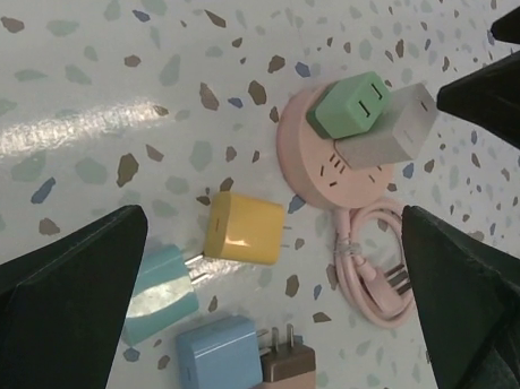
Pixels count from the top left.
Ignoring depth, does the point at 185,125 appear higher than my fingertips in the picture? Yes.
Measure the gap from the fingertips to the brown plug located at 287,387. Roughly 18.9 cm.
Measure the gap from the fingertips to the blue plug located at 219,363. Roughly 15.7 cm.
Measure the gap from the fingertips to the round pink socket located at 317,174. Roughly 17.1 cm.
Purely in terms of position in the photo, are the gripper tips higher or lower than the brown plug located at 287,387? Higher.
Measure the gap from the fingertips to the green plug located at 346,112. Roughly 14.8 cm.
